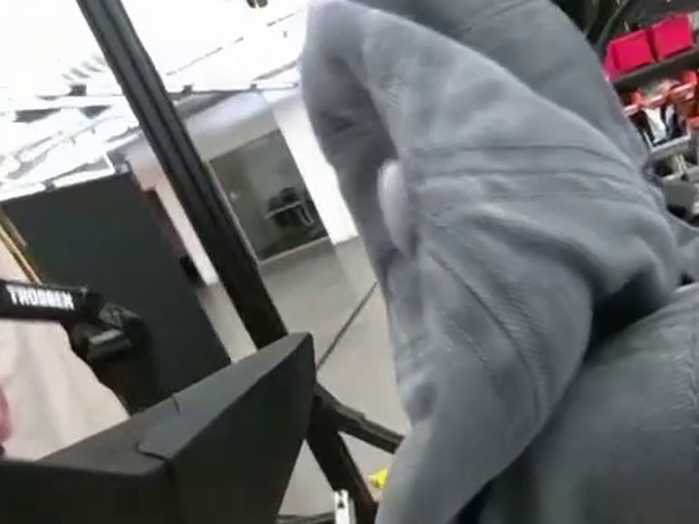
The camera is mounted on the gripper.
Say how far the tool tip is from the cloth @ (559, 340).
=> 3.4 cm
